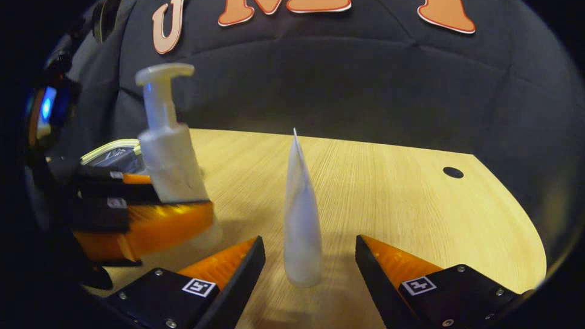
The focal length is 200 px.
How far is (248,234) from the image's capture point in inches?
9.12

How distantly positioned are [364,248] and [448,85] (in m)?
0.430

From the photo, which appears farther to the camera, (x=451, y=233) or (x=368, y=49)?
(x=368, y=49)

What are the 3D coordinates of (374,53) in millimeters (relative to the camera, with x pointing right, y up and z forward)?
(170, 266, 316)

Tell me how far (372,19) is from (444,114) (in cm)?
30.2

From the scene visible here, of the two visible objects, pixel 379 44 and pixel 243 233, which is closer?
pixel 243 233

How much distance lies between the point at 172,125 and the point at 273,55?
38.0cm

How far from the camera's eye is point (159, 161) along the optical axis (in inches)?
4.79

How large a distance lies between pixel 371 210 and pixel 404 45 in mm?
377

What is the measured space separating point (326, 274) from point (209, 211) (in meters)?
0.139

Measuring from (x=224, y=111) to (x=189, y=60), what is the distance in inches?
9.38

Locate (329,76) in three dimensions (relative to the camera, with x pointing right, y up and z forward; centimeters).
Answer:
(8.2, 22.7, 39.0)

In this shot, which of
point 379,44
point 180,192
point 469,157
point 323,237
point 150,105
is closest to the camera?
point 150,105

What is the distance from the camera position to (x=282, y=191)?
0.317 metres

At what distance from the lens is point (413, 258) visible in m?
0.095

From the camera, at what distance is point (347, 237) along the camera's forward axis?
0.220 meters

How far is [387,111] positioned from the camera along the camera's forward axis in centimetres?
40.2

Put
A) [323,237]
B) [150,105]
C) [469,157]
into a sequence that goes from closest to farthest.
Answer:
[150,105] → [323,237] → [469,157]

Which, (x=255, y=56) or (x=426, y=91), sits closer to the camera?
(x=426, y=91)

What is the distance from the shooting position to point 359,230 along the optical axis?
0.228 metres

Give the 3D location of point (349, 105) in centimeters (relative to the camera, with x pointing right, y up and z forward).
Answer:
(13.5, 16.0, 42.6)

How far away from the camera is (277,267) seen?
0.186m

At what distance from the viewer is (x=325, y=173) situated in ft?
1.181
